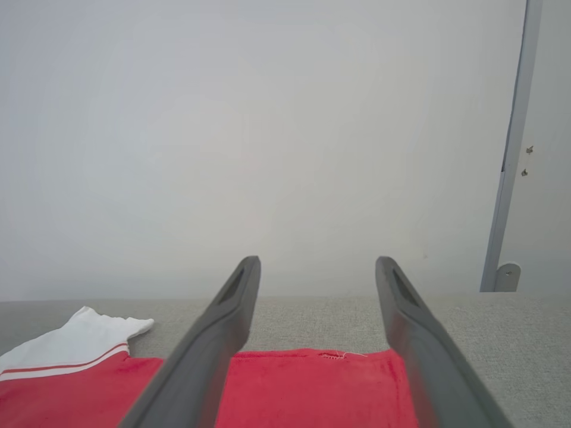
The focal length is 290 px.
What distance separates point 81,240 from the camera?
0.531 m

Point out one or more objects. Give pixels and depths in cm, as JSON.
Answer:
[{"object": "red hem", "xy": [282, 354], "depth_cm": 28.3}, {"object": "plain white wall", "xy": [230, 119], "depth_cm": 43.4}, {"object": "vertical grey strip", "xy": [513, 148], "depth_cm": 40.2}]

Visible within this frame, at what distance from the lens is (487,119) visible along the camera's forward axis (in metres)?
0.388

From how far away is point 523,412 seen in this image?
0.197 meters

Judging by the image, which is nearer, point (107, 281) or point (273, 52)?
point (273, 52)

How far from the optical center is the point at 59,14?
0.386 m

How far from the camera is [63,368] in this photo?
314 millimetres

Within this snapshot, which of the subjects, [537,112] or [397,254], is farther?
[397,254]

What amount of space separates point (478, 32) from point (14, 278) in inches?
34.64

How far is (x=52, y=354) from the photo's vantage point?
1.110 feet

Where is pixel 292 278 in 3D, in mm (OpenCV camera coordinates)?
(13, 117, 530)

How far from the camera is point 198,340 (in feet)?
0.251

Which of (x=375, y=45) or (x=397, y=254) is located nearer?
(x=375, y=45)

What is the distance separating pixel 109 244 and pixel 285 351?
39.5cm

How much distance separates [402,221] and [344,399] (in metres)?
0.316

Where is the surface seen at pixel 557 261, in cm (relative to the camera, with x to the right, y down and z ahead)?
(49.0, 8.6, 47.5)

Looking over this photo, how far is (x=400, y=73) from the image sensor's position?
381mm

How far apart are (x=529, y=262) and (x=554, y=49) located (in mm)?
344
